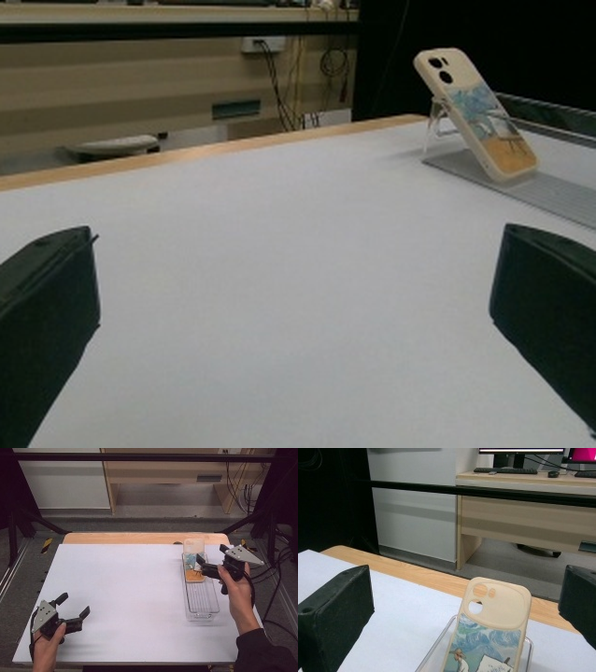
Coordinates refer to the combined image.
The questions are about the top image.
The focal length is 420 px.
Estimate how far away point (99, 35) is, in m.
1.026
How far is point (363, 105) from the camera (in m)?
1.565
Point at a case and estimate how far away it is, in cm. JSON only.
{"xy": [479, 114], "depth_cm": 44.6}
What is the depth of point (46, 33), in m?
0.967
